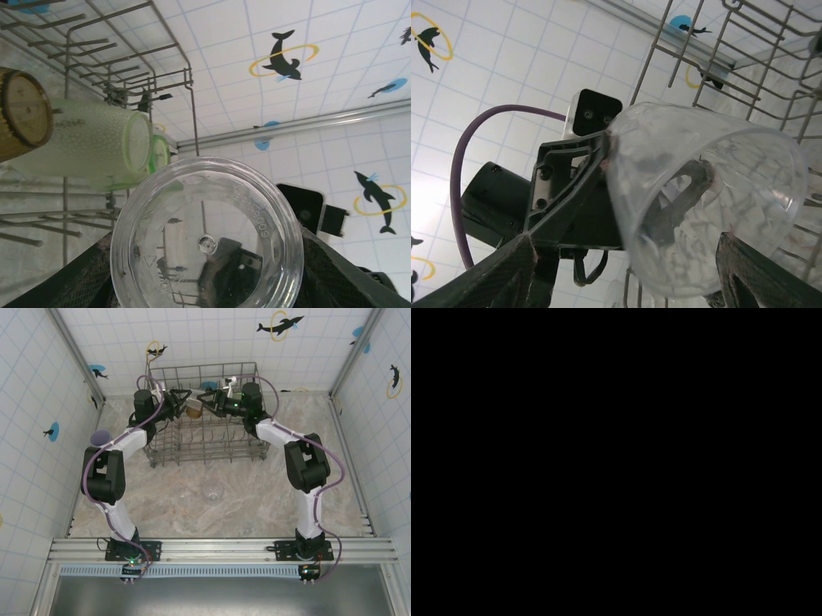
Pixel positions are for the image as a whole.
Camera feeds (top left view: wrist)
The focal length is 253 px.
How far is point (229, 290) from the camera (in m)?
0.091
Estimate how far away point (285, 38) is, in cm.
41.7
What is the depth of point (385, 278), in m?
0.243
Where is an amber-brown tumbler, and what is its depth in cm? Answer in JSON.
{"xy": [22, 112], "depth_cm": 15.4}
